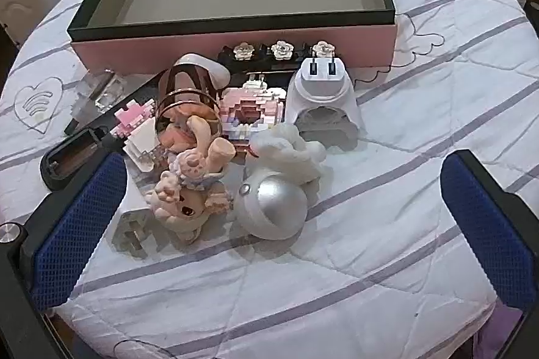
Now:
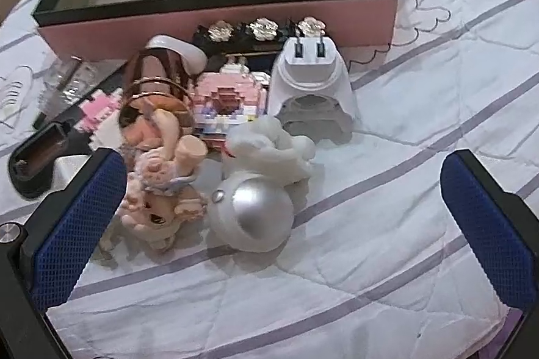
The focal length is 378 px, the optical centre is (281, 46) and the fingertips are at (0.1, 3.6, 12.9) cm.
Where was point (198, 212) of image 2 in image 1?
[224, 205]
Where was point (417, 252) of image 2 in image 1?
[413, 241]
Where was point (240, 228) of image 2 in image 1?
[264, 217]
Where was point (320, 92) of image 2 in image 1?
[331, 104]
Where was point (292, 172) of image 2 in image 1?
[306, 172]
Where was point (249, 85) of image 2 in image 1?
[269, 98]
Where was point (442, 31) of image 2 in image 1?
[436, 55]
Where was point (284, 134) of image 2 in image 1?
[300, 139]
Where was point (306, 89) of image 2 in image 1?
[319, 102]
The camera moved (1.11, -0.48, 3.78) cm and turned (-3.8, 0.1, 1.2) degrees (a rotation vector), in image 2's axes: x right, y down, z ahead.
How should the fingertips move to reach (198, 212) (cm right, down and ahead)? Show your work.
Match in image 1: (224, 205)
Lens distortion: large, but it mostly cancels out here
Corrected for the turn = (224, 205) rotated by (3.8, -0.1, -1.2) degrees = (228, 177)
Disparity in y = 177 - 212 = -35 px
Pixels from centre = 177 - 46 = 131 px
Depth = (focal length * move down - pixels from centre * move ahead) / disparity = (378 * (-0.48) - 131 * 3.78) / (-35) = (-181.44 - 495.18) / (-35) = -676.62 / (-35) = 19.3 cm
Right of the camera: about -4.6 cm
Down from the camera: about 9.3 cm
Offset = (right, down, depth) - fingertips = (-4.6, 9.3, 19.3) - (0.1, 3.6, 12.9) = (-4.7, 5.7, 6.4) cm
Between the fingers? no
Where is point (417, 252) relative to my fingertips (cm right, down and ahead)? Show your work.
Match in image 1: (413, 241)
Lens distortion: large, but it mostly cancels out here
Corrected for the turn = (413, 241) rotated by (3.8, -0.1, -1.2) degrees = (412, 207)
Disparity in y = 207 - 252 = -45 px
Pixels from centre = 207 - 46 = 161 px
Depth = (focal length * move down - pixels from centre * move ahead) / disparity = (378 * (-0.48) - 161 * 3.78) / (-45) = (-181.44 - 608.58) / (-45) = -790.02 / (-45) = 17.6 cm
Right of the camera: about 7.5 cm
Down from the camera: about 11.3 cm
Offset = (right, down, depth) - fingertips = (7.5, 11.3, 17.6) - (0.1, 3.6, 12.9) = (7.4, 7.7, 4.7) cm
Between the fingers? no
